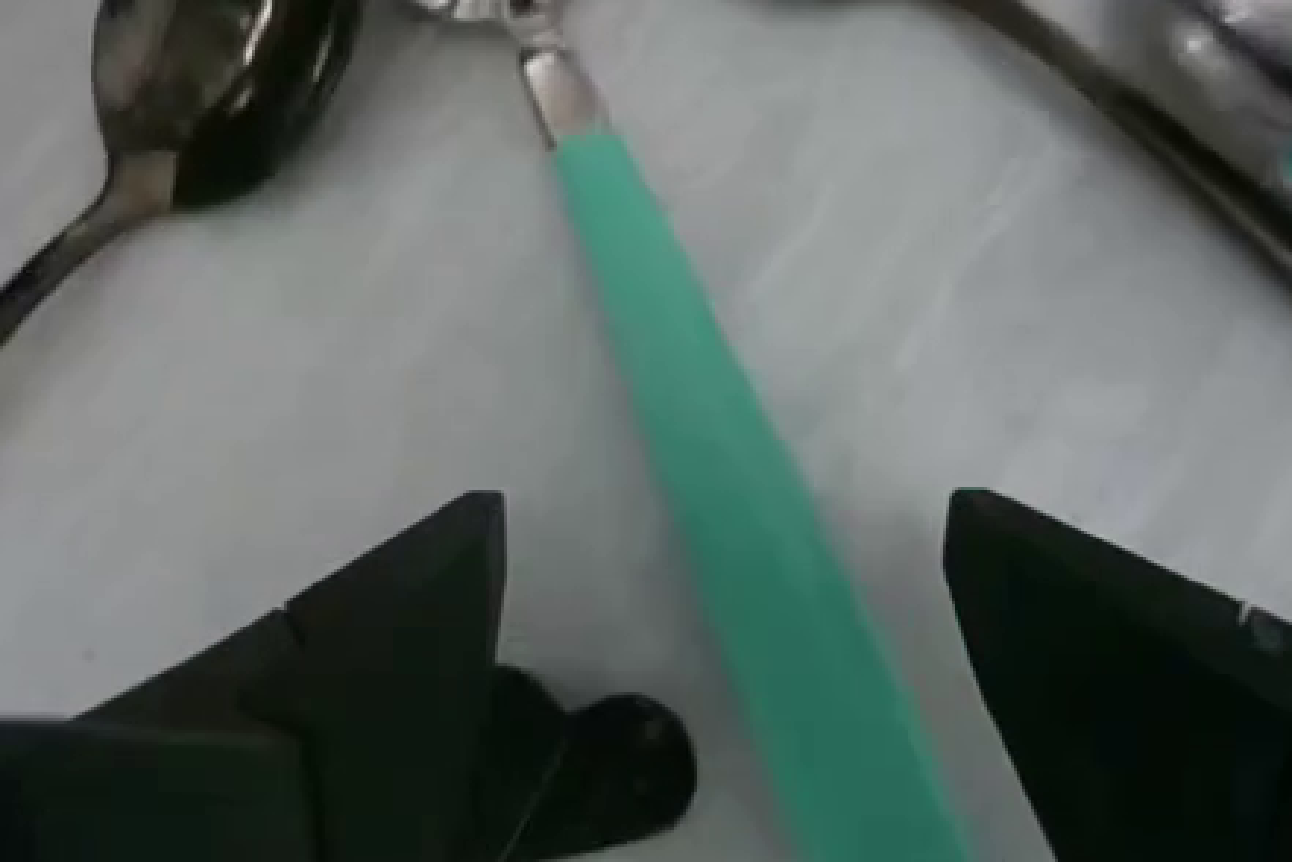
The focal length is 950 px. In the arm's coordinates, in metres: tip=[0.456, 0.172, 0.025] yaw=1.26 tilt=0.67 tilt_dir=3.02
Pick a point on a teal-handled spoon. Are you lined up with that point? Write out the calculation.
Teal-handled spoon: at (687, 429)
Going straight down, the gripper lands at: (727, 538)
Gap right in the picture ≈ -0.005 m
Gap up in the picture ≈ 0.014 m
Picture right, in the arm's axes = (cos(yaw), sin(yaw)) = (cos(1.26), sin(1.26)) = (0.306, 0.952)
Picture up, in the arm's axes = (-sin(yaw), cos(yaw)) = (-0.952, 0.306)
Move = gap right * picture right + gap up * picture up = -0.005 * (0.306, 0.952) + 0.014 * (-0.952, 0.306) = (-0.015, 0.000) m
New position = tip + move = (0.456, 0.172) + (-0.015, 0.000) = (0.441, 0.172) m
Distance to move = sqrt((-0.015)^2 + 0.000^2) = 0.015 m
Lined up (within 0.02 m)? 0.015 < 0.02, so yes
